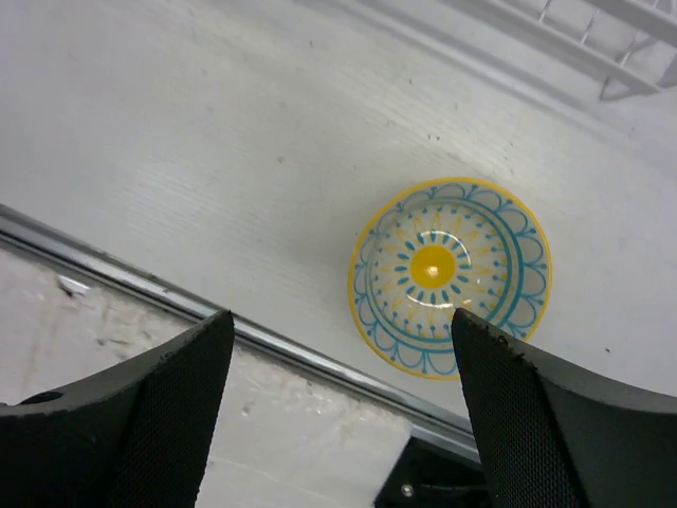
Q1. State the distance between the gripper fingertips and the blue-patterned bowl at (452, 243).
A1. 15.9 cm

